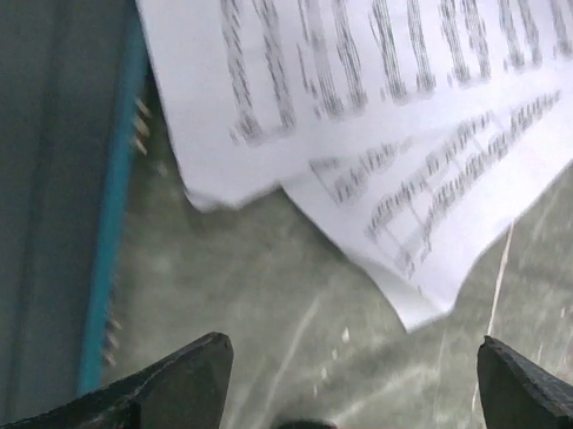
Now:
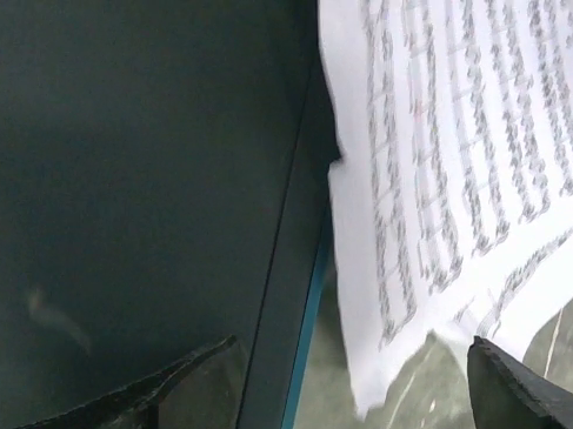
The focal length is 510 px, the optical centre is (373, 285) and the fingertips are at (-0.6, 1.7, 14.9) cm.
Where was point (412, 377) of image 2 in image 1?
[314, 302]
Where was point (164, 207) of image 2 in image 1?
out of view
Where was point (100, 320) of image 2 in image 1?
out of view
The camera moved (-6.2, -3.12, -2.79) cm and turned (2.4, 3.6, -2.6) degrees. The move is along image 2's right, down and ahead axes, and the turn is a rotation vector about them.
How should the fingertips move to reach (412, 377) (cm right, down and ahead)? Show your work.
Match in image 1: (314, 302)
Lens distortion: small
With the camera's turn undone = (314, 302) rotated by (-2.4, -3.6, 2.6) degrees = (280, 320)
Parallax in x = 280 - 412 = -132 px
Pixels from centre = 280 - 373 = -93 px
Depth = (focal length * move right - pixels from centre * move ahead) / parallax = (510 * (-6.2) - (-93) * (-2.79)) / (-132) = (-3162 - 259.47) / (-132) = -3421.47 / (-132) = 25.9 cm
Right of the camera = (x - centre x) * depth / focal length = (412 - 373) * 25.9 / 510 = 2.0 cm
Down from the camera = (y - centre y) * depth / focal length = (377 - 285) * 25.9 / 510 = 4.7 cm
From the fingertips = (right, down, depth) - fingertips = (2.0, 4.7, 25.9) - (-0.6, 1.7, 14.9) = (2.6, 3.0, 11.0) cm
Between the fingers? no
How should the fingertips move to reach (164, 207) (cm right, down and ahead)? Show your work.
Match in image 1: out of view, so can't triangulate
Estimated depth: about 13.7 cm
Right of the camera = (x - centre x) * depth / focal length = (164 - 373) * 13.7 / 510 = -5.6 cm
Down from the camera = (y - centre y) * depth / focal length = (207 - 285) * 13.7 / 510 = -2.1 cm
From the fingertips = (right, down, depth) - fingertips = (-5.6, -2.1, 13.7) - (-0.6, 1.7, 14.9) = (-5.0, -3.8, -1.2) cm
Between the fingers? no
